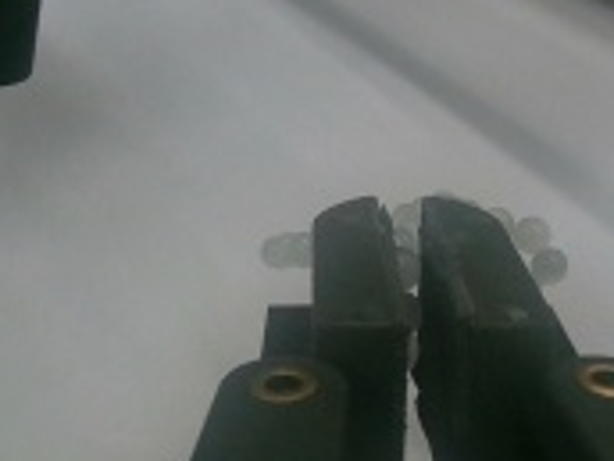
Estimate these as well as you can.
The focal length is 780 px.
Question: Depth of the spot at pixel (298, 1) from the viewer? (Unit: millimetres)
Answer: 286 mm

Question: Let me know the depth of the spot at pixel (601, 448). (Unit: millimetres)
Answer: 63 mm

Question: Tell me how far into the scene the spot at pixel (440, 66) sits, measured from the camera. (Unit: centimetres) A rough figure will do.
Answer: 25 cm

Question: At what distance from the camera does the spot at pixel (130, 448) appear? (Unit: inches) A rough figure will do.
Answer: 7 in

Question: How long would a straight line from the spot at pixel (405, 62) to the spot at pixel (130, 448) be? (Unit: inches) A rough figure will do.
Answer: 6 in

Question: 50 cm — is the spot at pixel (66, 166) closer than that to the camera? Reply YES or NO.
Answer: YES

